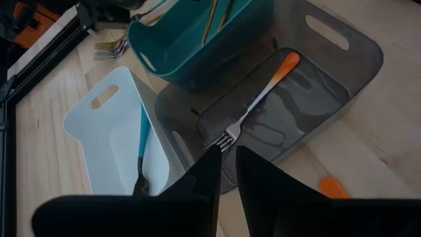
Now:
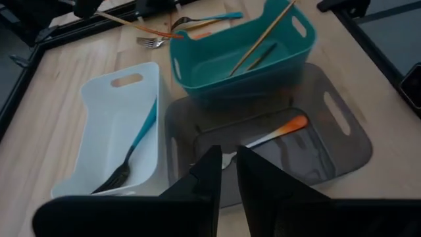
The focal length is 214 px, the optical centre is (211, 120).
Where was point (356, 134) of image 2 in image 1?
[357, 43]
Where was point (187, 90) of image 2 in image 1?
[166, 78]
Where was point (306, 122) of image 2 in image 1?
[299, 58]
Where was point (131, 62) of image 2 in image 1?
[101, 78]
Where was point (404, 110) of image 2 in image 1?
[395, 0]
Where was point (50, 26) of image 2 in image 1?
[8, 79]
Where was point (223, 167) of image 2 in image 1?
[235, 138]
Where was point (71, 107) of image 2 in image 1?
[65, 147]
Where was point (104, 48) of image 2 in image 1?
[69, 76]
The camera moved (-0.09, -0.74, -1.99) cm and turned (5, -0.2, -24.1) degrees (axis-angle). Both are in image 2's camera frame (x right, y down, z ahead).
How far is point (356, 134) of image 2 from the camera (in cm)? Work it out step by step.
Same point in image 1: (357, 43)
Lens distortion: small
Corrected for the turn = (357, 43) rotated by (-5, 0.2, 24.1) degrees = (371, 128)
Parallax in x = 371 - 356 = 15 px
Pixels from centre = 371 - 211 = 160 px
Depth = (focal length * move right - pixels from centre * move ahead) / parallax = (214 * (-0.09) - 160 * (-1.99)) / 15 = (-19.26 - (-318.4)) / 15 = 299.14 / 15 = 19.9 cm
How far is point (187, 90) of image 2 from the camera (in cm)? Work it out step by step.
Same point in image 1: (166, 78)
Lens distortion: small
Corrected for the turn = (166, 78) rotated by (-5, 0.2, 24.1) degrees = (184, 82)
Parallax in y = 82 - 90 = -8 px, too small to triangulate
Depth by eye ≈ 28.2 cm
